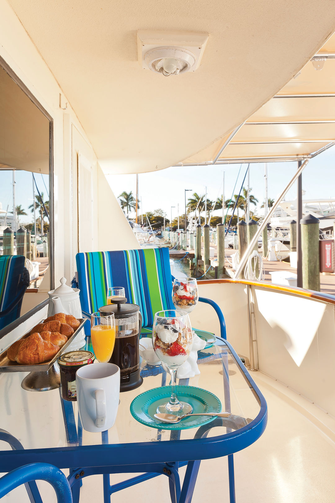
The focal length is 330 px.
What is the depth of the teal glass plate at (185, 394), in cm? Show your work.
Edges: (129, 410), (221, 405)
Actual span across the view: about 20.5 cm
Span in pixels = sqrt((221 - 129)^2 + (410 - 405)^2) = 92 px
Depth = focal length * actual span / span in pixels = 330 * 20.5 / 92 = 73.5 cm
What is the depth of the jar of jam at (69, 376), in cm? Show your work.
Edges: (86, 350), (64, 399)
Actual span across the view: about 12.1 cm
Span in pixels = sqrt((86 - 64)^2 + (399 - 350)^2) = 54 px
Depth = focal length * actual span / span in pixels = 330 * 12.1 / 54 = 73.9 cm
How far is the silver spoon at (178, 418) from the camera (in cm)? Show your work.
Edges: (154, 417), (230, 416)
Actual span across the view: about 15.6 cm
Span in pixels = sqrt((230 - 154)^2 + (417 - 416)^2) = 76 px
Depth = focal length * actual span / span in pixels = 330 * 15.6 / 76 = 67.7 cm
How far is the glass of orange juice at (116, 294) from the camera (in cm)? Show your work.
Edges: (107, 295), (125, 295)
Actual span across the view: about 6.8 cm
Span in pixels = 125 - 107 = 18 px
Depth = focal length * actual span / span in pixels = 330 * 6.8 / 18 = 124.7 cm
